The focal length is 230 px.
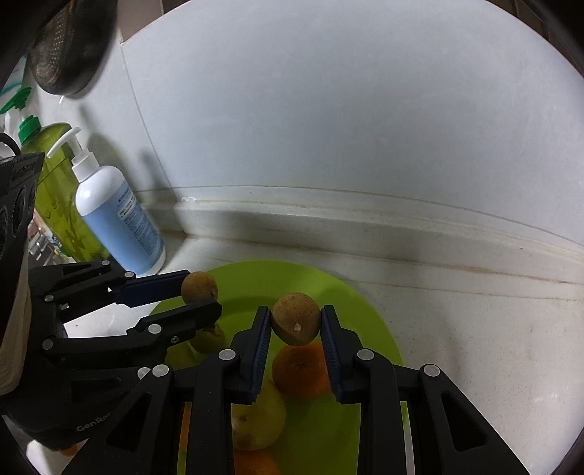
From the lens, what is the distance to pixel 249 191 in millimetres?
208

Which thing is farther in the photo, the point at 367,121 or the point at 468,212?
the point at 468,212

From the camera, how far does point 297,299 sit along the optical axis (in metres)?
0.113

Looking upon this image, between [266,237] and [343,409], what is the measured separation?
0.173 metres

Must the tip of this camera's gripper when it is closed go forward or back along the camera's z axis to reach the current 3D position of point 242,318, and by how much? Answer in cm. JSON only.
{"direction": "forward", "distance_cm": 4.9}

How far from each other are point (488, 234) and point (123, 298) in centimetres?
29.7

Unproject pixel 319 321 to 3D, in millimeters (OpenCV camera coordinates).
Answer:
(13, 36, 111)

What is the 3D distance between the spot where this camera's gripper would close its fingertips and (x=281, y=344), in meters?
0.049

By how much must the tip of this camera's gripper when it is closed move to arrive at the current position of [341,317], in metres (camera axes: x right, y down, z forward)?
(0.033, 0.012, 0.030)

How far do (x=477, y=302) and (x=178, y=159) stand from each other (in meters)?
0.330

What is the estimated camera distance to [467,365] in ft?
0.419

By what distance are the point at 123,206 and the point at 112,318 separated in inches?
5.30

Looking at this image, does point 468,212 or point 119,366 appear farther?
point 468,212

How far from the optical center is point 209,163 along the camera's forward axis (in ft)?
0.629

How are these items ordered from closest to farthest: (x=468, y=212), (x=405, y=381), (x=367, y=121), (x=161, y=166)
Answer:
(x=405, y=381) → (x=367, y=121) → (x=468, y=212) → (x=161, y=166)

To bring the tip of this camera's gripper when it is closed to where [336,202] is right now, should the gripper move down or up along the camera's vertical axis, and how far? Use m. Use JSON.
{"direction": "up", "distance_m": 0.079}

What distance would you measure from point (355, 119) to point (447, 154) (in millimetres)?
74

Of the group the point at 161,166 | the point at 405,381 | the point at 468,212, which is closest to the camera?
the point at 405,381

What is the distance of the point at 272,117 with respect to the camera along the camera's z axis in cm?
14.6

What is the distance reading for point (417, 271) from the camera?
195 millimetres

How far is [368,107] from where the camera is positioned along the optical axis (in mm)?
123

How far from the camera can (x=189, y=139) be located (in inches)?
6.80

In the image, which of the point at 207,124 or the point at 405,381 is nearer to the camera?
the point at 405,381

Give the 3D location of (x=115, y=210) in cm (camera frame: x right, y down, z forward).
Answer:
(-16.4, -3.7, 15.5)

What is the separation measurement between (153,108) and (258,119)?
0.109m

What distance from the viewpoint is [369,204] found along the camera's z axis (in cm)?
18.3

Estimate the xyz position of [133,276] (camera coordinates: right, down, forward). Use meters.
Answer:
(-0.105, 0.017, 0.119)
